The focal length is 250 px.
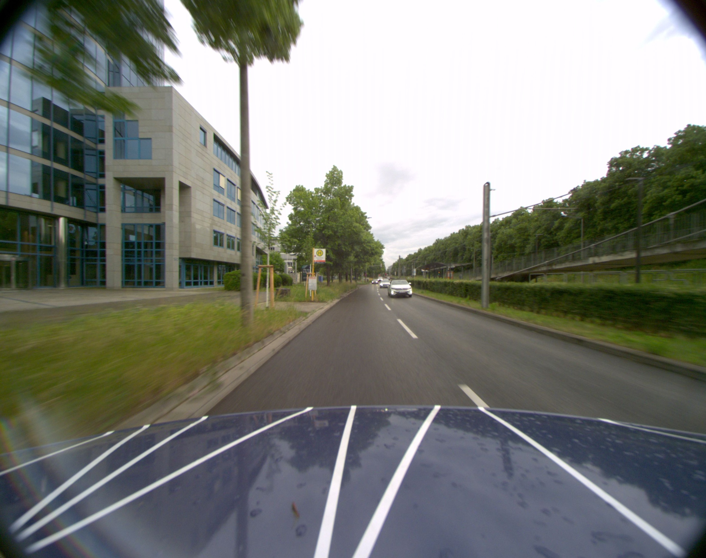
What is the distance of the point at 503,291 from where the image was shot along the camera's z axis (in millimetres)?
12104

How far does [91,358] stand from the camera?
3033 mm

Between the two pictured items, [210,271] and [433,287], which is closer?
[433,287]

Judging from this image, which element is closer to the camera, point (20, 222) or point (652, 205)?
point (20, 222)

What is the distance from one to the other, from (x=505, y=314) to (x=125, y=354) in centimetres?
1135

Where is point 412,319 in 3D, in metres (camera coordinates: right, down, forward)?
(2.45, 1.59, 10.48)

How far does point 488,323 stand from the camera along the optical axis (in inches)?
359

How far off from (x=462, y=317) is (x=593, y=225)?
46922mm

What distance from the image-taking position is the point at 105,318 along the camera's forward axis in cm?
507

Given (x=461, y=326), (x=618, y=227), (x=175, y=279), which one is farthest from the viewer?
(x=618, y=227)

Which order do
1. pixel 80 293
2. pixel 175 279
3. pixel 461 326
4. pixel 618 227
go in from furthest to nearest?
1. pixel 618 227
2. pixel 175 279
3. pixel 80 293
4. pixel 461 326

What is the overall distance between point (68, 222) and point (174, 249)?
418 inches

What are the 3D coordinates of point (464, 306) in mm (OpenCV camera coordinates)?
(5920, 1334, 13295)

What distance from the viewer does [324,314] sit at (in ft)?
40.1

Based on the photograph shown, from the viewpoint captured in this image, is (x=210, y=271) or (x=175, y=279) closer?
(x=175, y=279)

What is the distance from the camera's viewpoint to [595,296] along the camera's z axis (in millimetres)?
7343

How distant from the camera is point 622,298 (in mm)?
6540

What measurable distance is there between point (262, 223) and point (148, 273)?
24.8 meters

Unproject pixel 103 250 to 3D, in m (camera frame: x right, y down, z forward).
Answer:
(-26.05, -3.22, 25.68)

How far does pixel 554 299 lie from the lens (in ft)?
29.7

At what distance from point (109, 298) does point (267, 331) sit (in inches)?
649

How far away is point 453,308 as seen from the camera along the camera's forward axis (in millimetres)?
12841

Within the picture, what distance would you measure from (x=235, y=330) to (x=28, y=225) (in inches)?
1400
